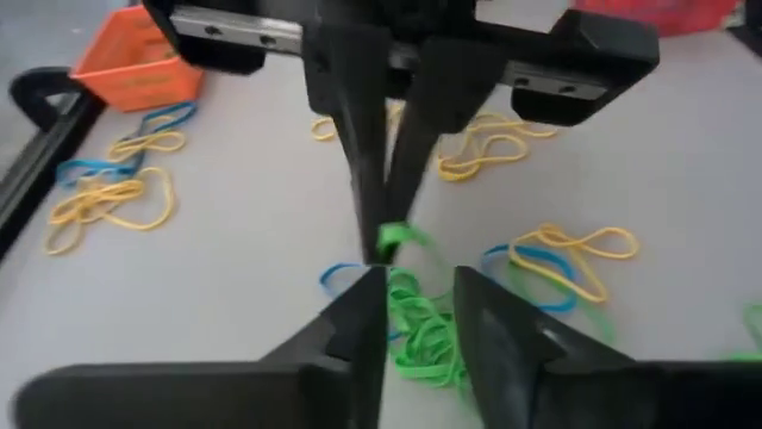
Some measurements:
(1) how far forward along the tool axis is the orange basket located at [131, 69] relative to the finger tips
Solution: 32.5 cm
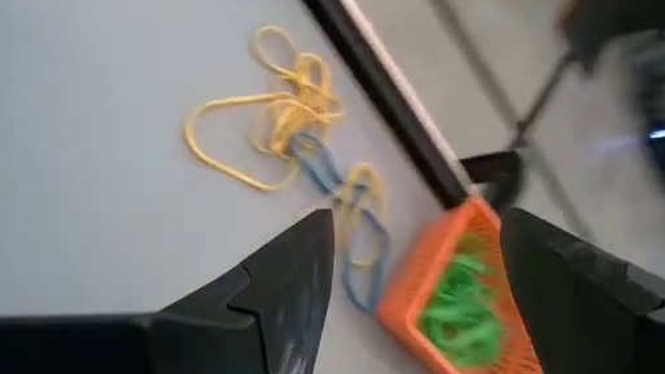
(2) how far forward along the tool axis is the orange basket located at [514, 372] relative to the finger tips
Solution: 16.5 cm
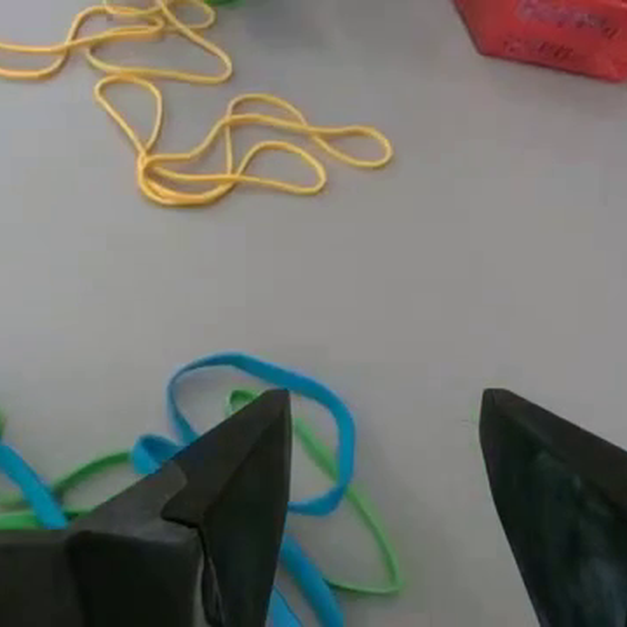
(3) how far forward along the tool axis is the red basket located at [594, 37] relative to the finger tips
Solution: 32.5 cm
